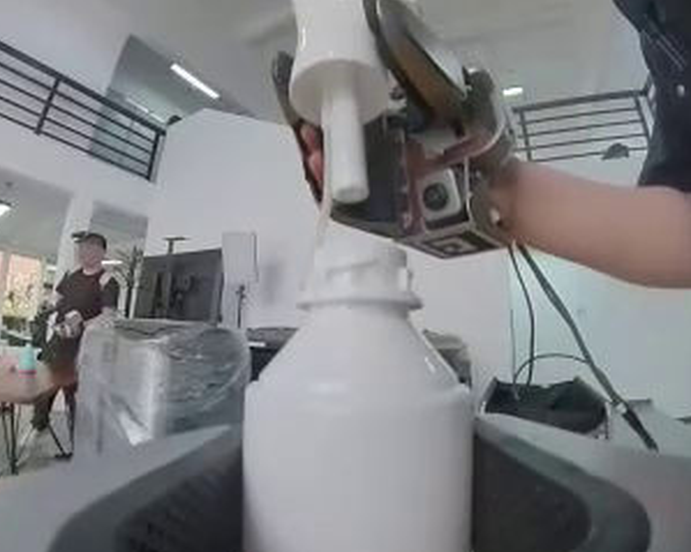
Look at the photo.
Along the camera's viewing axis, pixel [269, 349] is two hundred twenty-two centimetres out.
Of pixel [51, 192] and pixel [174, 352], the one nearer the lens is pixel [174, 352].
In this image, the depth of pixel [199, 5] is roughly five hundred forty centimetres.
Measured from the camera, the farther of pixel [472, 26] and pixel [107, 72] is pixel [472, 26].
